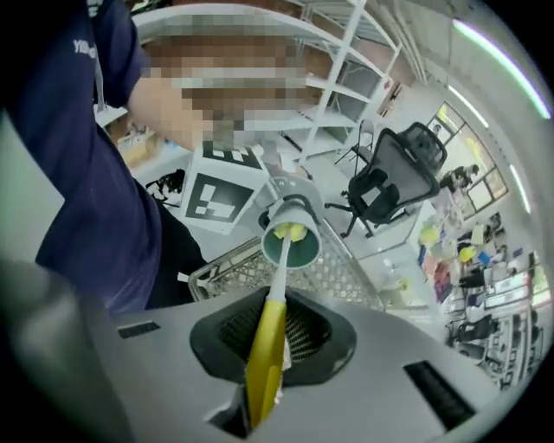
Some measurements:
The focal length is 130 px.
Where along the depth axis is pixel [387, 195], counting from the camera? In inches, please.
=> 30.7
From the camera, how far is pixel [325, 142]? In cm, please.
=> 177.7
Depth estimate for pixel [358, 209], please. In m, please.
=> 1.015
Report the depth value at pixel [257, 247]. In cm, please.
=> 50.1
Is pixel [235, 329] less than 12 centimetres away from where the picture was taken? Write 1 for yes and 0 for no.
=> 1
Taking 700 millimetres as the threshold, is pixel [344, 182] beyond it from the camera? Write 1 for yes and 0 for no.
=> 1
